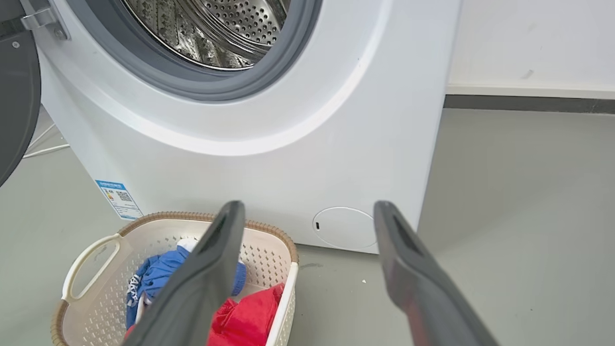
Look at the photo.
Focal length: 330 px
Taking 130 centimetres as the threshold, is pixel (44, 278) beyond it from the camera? Nope.
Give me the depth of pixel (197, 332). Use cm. 7 centimetres.
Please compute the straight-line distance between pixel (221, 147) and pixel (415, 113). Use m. 0.28 metres.
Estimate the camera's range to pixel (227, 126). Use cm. 48 centimetres.
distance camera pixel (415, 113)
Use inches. 15 inches.
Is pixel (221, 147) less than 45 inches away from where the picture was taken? Yep.
